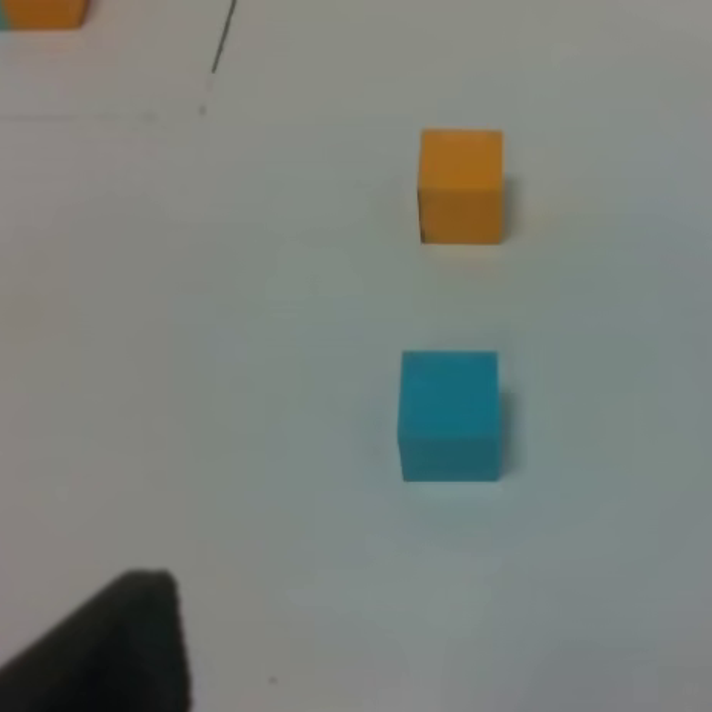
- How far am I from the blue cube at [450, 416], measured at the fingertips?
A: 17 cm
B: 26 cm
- B: 26 cm
